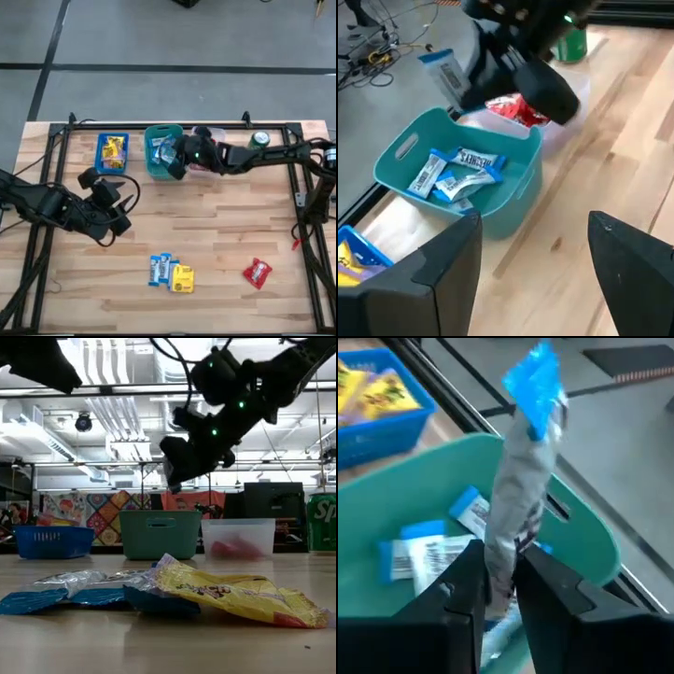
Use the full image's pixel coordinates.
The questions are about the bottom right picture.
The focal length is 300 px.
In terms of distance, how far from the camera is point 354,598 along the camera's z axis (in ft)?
0.681

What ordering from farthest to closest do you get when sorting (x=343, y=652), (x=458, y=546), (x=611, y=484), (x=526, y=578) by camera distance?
(x=611, y=484) > (x=458, y=546) > (x=526, y=578) > (x=343, y=652)

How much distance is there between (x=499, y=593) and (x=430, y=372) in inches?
14.70

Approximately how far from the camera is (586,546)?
229 millimetres

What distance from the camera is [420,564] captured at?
0.673 feet

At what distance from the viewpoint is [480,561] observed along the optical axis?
85 mm

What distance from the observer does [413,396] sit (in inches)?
11.66

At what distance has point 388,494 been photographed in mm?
204

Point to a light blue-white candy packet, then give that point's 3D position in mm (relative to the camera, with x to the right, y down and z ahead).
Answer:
(521, 486), at (4, -5, 75)

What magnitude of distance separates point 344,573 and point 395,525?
50mm

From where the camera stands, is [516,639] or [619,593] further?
[619,593]

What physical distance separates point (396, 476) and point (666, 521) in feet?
5.988

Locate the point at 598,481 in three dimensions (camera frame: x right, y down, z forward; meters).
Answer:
(0.516, -0.141, 1.783)

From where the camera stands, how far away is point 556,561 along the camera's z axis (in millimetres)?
88

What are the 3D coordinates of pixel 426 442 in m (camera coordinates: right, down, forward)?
(-0.088, -0.069, 0.326)

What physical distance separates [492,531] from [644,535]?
1.713 meters

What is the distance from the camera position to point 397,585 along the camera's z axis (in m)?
0.223

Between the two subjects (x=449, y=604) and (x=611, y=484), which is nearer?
(x=449, y=604)
